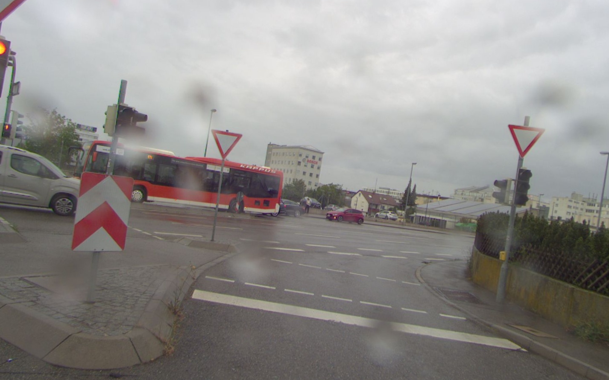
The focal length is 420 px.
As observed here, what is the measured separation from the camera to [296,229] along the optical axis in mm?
22491

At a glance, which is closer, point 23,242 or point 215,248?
point 23,242

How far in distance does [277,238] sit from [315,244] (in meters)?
1.59

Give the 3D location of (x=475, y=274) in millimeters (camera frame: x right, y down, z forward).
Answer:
(5215, 2462, 12499)

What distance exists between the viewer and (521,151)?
9.57 meters

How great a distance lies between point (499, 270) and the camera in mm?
10936

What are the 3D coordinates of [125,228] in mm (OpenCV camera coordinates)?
(-1833, 386, 4439)

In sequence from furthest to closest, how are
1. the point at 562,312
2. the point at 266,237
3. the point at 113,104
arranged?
the point at 266,237 → the point at 113,104 → the point at 562,312

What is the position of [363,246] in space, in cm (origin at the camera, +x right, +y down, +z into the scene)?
(283, 260, 1984)

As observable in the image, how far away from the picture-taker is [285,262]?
10973mm

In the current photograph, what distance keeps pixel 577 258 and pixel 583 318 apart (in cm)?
111

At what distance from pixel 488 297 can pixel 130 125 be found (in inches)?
359

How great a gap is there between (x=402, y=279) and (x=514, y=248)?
3029 mm

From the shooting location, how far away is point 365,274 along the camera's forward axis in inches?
447

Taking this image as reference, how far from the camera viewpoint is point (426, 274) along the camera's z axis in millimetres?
13043

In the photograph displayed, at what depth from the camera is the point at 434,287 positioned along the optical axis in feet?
35.9

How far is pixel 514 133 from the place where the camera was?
31.6 feet

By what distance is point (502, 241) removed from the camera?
11137 millimetres

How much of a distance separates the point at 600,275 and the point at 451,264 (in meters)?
10.4

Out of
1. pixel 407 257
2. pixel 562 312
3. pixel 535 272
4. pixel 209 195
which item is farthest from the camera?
pixel 209 195

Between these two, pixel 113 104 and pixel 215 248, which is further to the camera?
pixel 215 248

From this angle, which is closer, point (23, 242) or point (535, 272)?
point (23, 242)

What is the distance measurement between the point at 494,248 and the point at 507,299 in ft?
7.60
